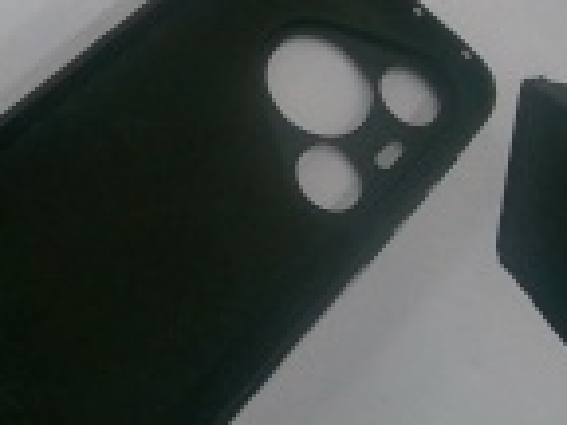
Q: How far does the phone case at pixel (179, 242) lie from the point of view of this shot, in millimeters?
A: 193
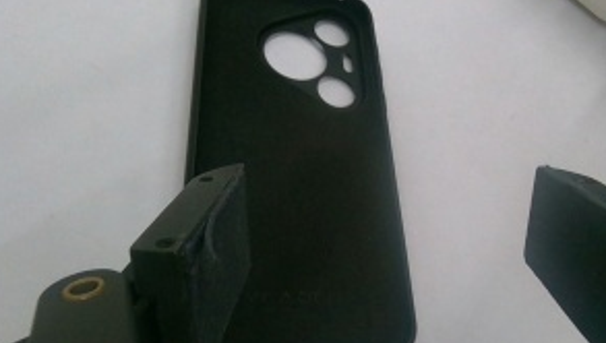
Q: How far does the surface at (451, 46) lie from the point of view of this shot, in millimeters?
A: 240
